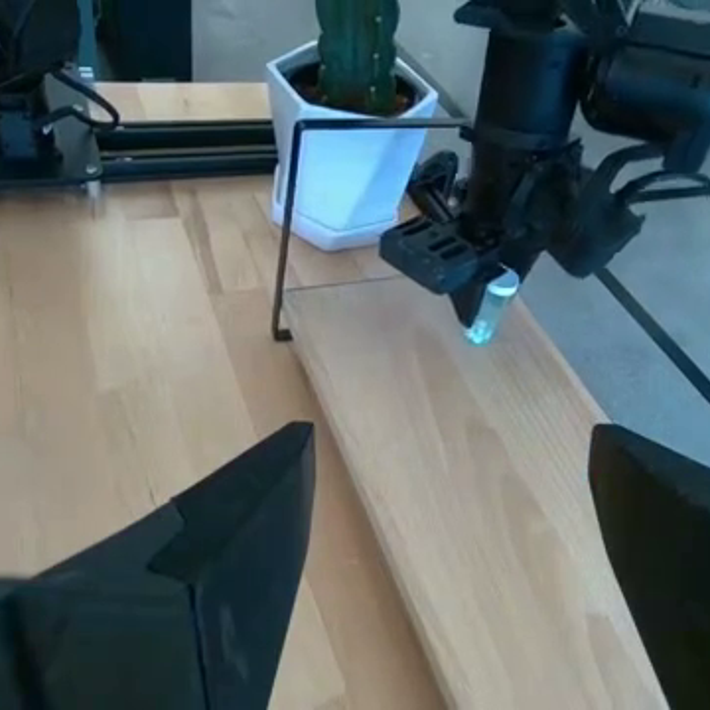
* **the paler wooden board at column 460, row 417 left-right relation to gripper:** right
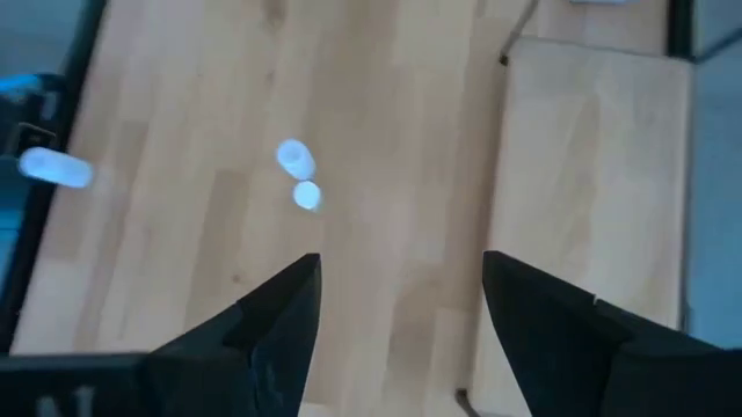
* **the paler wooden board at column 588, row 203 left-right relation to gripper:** right
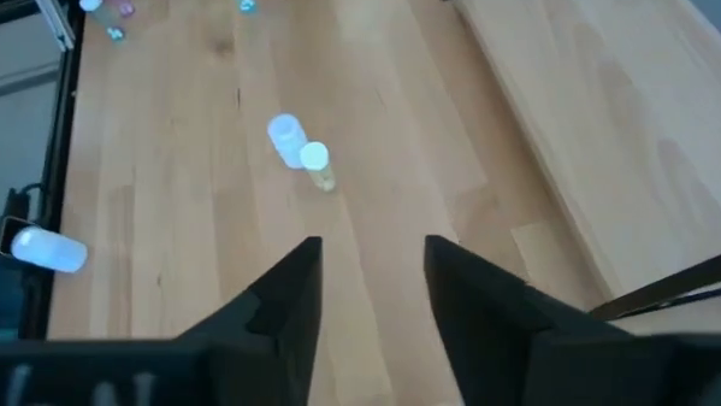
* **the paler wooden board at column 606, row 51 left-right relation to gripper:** right
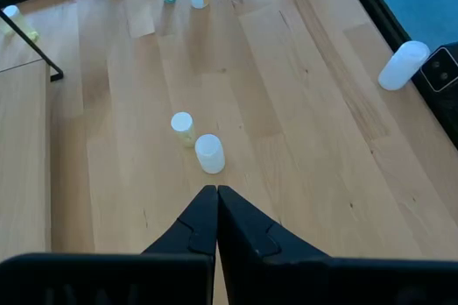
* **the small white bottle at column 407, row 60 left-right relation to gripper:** right
